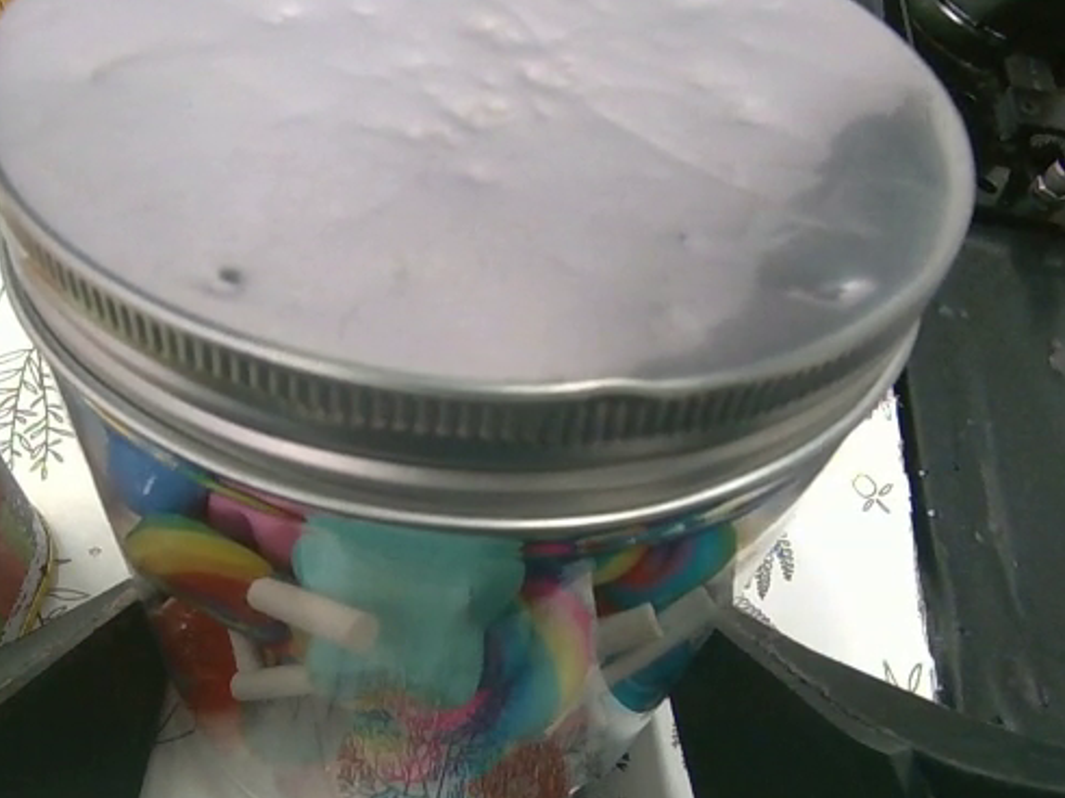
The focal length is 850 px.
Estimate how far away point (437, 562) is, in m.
0.067
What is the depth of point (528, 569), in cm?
6.8
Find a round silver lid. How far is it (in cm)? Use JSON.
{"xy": [476, 248], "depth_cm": 6.2}
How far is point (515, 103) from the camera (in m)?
0.071
